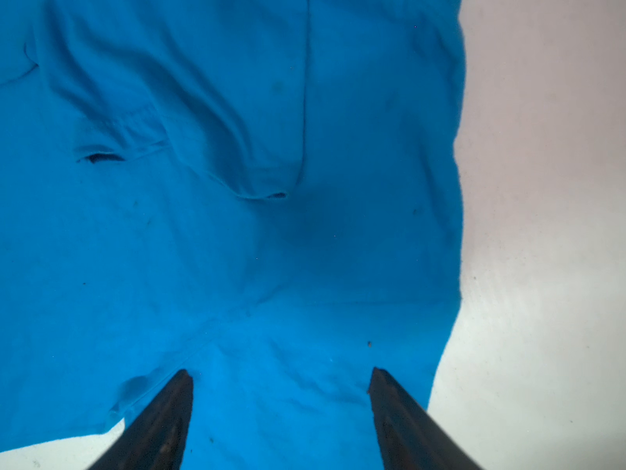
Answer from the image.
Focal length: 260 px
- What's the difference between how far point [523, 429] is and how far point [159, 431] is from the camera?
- 9.6 centimeters
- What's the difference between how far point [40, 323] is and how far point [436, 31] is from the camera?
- 2.6 centimeters
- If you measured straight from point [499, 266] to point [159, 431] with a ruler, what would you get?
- 16.4 centimeters
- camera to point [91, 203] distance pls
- 15.1 centimeters
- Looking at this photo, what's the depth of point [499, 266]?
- 15.1 centimeters
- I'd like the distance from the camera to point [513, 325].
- 15.4 centimeters
